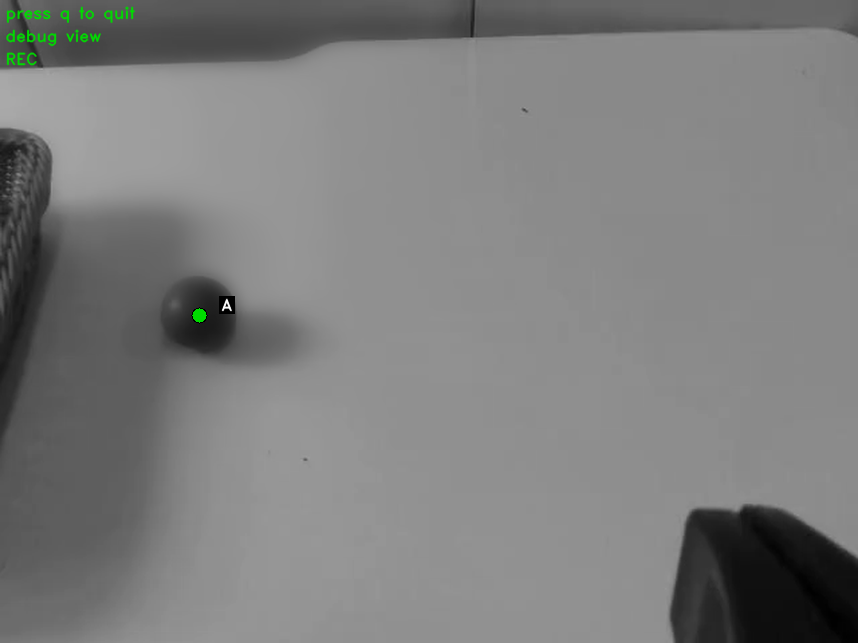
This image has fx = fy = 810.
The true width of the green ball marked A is 4.2 centimetres.
